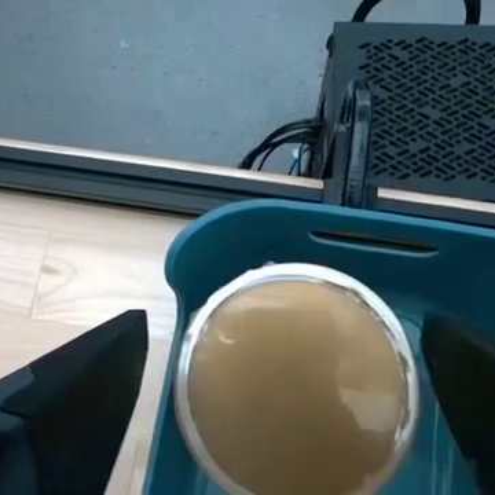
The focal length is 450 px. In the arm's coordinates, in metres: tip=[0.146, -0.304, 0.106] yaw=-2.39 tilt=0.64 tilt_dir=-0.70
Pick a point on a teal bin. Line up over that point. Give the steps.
Teal bin: at (433, 289)
Where the gripper would land: (286, 324)
Error right in the image ≈ 0.063 m
Error up in the image ≈ 0.023 m
Image right, in the arm's axes = (cos(yaw), sin(yaw)) = (cos(-2.39), sin(-2.39)) = (-0.731, -0.683)
Image up, in the arm's axes = (-sin(yaw), cos(yaw)) = (0.683, -0.731)
Move = error right × image right + error up × image up = 0.063 × (-0.731, -0.683) + 0.023 × (0.683, -0.731) = (-0.030, -0.060) m
New position = tip + move = (0.146, -0.304) + (-0.030, -0.060) = (0.116, -0.364) m
Distance to move = √((-0.030)² + (-0.060)²) = 0.067 m
Lined up before moving (within 0.02 m)? 0.067 ≥ 0.02, so no
